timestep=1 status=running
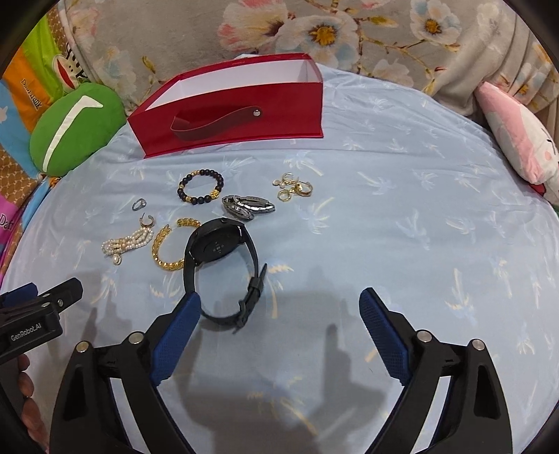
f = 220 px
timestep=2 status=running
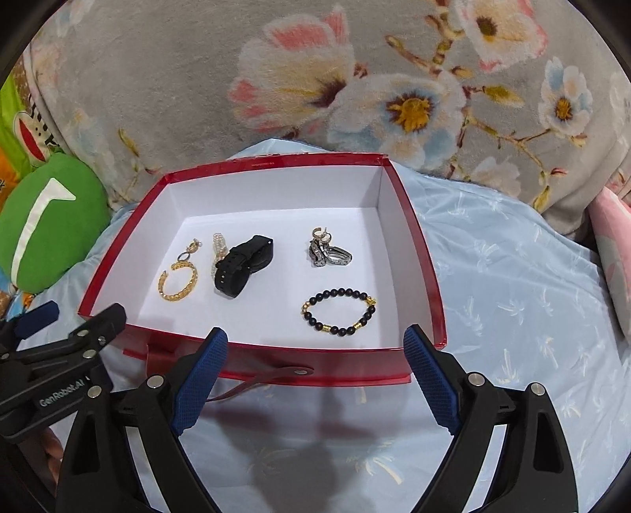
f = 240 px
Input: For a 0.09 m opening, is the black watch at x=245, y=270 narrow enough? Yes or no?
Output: yes
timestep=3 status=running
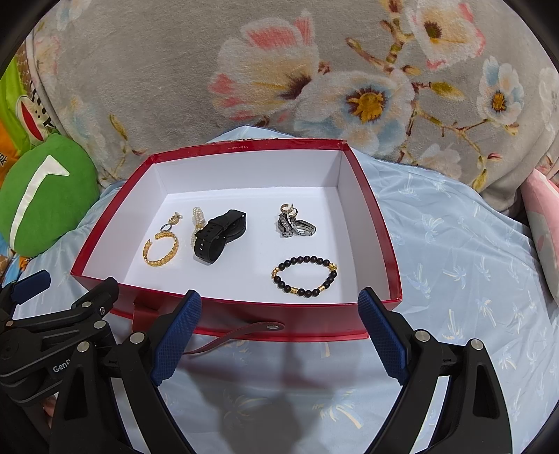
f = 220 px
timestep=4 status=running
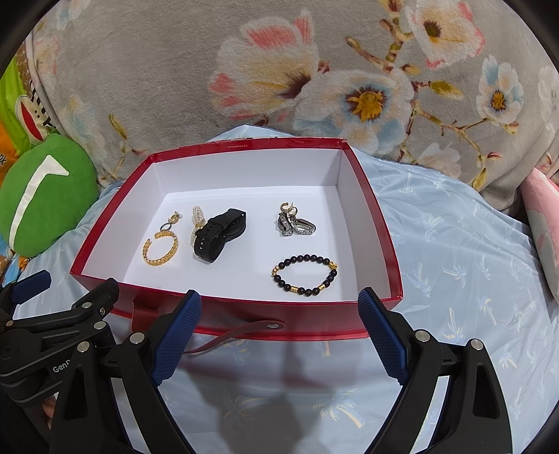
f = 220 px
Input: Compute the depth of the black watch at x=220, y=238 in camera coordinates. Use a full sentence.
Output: The black watch at x=220, y=238 lies at roughly 0.265 m from the camera.
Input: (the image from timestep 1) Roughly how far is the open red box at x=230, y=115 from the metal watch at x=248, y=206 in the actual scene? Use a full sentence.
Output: The Euclidean distance from the open red box at x=230, y=115 to the metal watch at x=248, y=206 measures 0.157 m.
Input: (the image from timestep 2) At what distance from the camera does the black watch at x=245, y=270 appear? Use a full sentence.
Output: The camera's distance to the black watch at x=245, y=270 comes out to 0.266 m.
